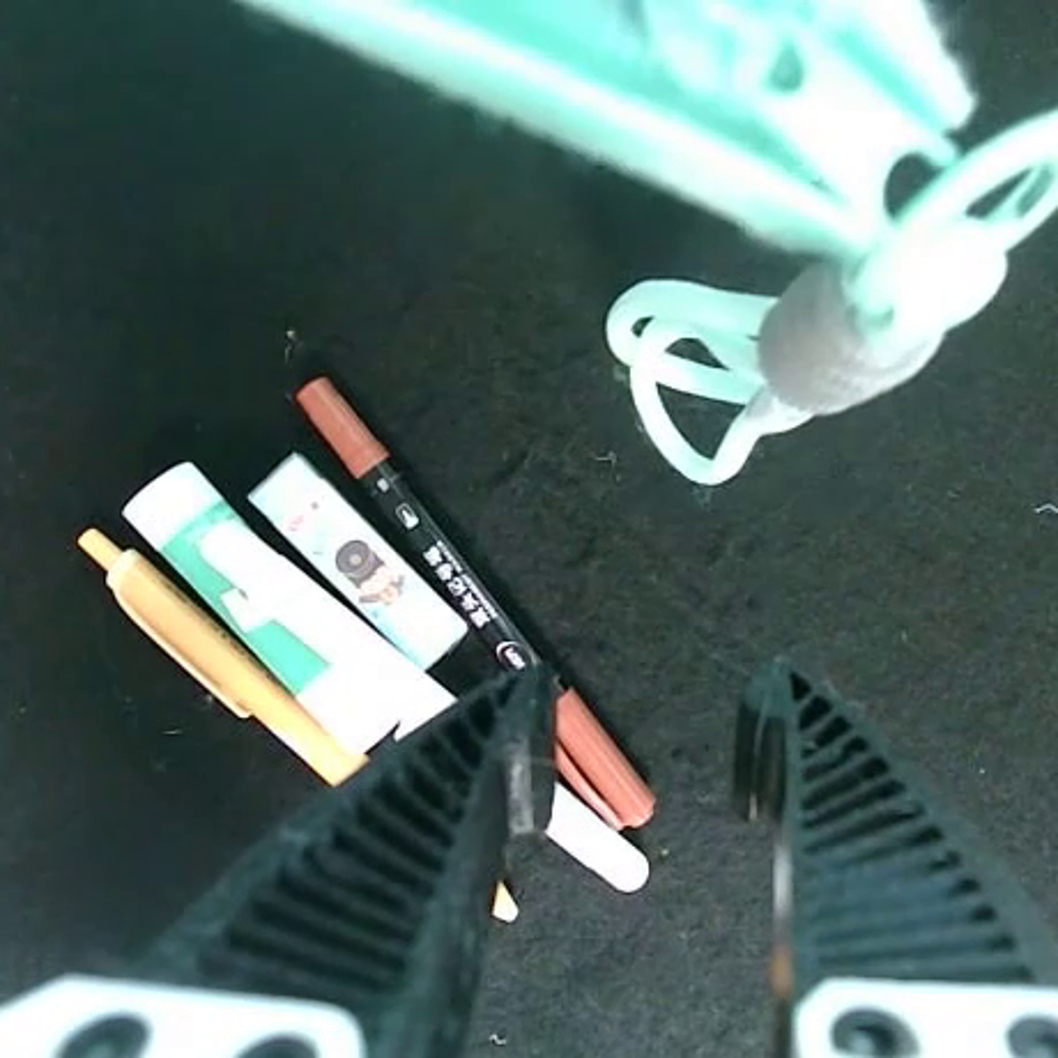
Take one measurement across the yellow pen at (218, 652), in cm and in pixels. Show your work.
Real size ~ 1.4 cm
Edges: (196, 677), (233, 637)
Size in pixels = sqrt((233 - 196)**2 + (677 - 637)**2) = 54 px
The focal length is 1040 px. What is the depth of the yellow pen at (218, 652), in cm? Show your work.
Depth = focal length * real size / size in pixels = 1040 * 1.4 / 54 = 27.0 cm
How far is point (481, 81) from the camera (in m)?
0.284
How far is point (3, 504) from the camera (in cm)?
27.0
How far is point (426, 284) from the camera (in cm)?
28.3
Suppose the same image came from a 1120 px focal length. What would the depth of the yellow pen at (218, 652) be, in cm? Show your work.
Depth = focal length * real size / size in pixels = 1120 * 1.4 / 54 = 29.0 cm
